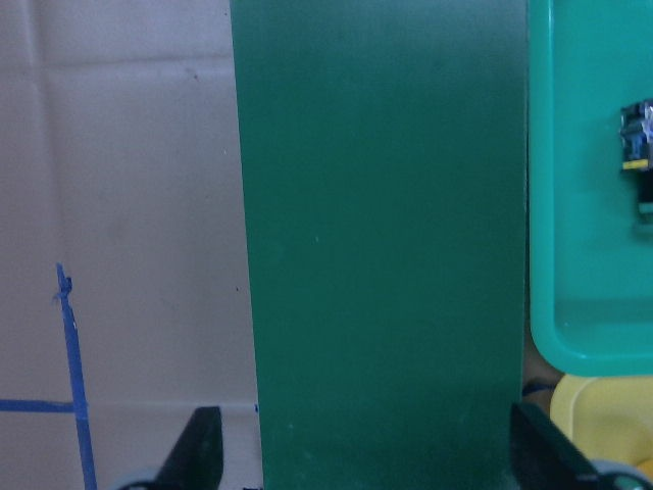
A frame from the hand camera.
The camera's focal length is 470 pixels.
shallower of pixel <303, 68> and pixel <82, 352>: pixel <303, 68>
pixel <604, 232> depth from viewpoint: 31.1 centimetres
camera-nearest of pixel <366, 311> and pixel <565, 175>: pixel <366, 311>
pixel <386, 333> camera distance: 26.0 centimetres
pixel <82, 352> to pixel <303, 68> dist: 27.3 centimetres
pixel <350, 263> distance to camera: 25.5 centimetres
spatial distance pixel <350, 263> to pixel <604, 232>: 18.0 centimetres
dist pixel <386, 333> to pixel <565, 175>: 16.2 centimetres
